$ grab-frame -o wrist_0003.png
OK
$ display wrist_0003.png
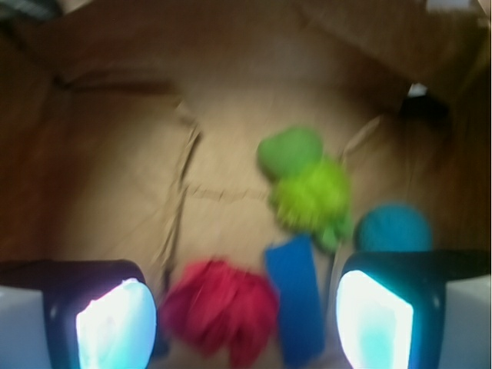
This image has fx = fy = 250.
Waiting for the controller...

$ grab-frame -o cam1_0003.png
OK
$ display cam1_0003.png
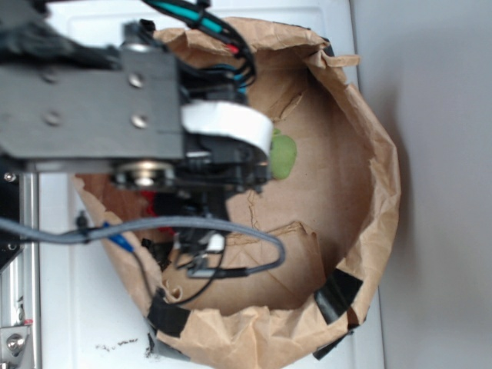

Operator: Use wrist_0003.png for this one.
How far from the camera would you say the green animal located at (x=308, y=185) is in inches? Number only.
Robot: 5.5
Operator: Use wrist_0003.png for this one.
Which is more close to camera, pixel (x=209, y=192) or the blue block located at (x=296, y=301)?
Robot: blue block located at (x=296, y=301)
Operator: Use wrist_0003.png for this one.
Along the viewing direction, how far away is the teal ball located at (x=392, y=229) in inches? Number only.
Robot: 5.5
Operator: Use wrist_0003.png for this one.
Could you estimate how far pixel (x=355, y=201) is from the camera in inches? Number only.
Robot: 6.5
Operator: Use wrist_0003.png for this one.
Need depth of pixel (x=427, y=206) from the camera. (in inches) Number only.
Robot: 6.2
